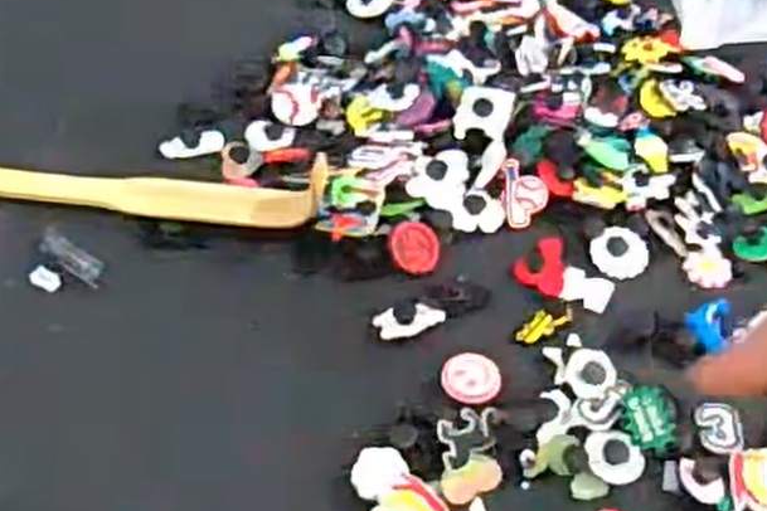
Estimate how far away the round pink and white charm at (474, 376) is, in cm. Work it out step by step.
Endpoints: (438, 379), (503, 379)
True size ≈ 2.9 cm
Apparent size = 503 - 438 = 65 px
Focal length ≈ 990 px
Depth = focal length × true size / apparent size = 990 × 2.9 / 65 = 44.2 cm
